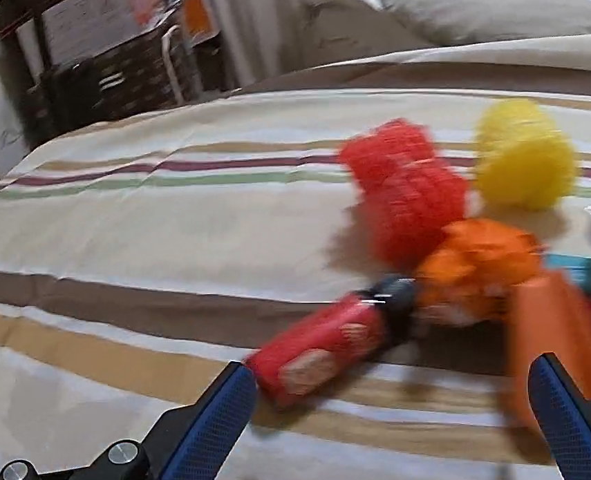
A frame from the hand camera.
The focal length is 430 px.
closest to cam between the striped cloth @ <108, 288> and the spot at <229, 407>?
The spot at <229, 407>, it seems.

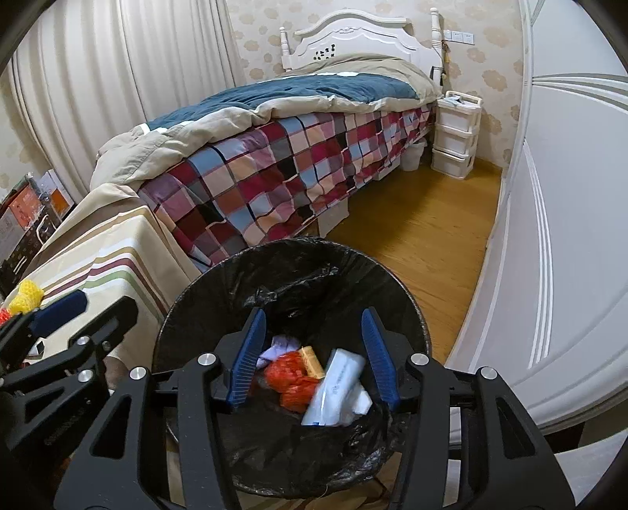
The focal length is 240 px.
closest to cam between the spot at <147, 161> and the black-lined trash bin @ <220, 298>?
The black-lined trash bin @ <220, 298>, it seems.

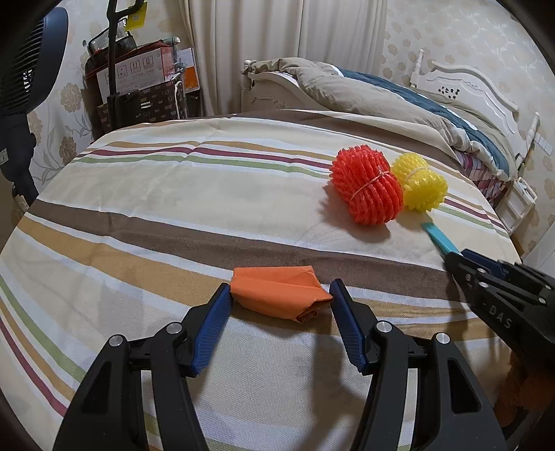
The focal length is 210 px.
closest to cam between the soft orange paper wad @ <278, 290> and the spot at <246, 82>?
The soft orange paper wad @ <278, 290>, it seems.

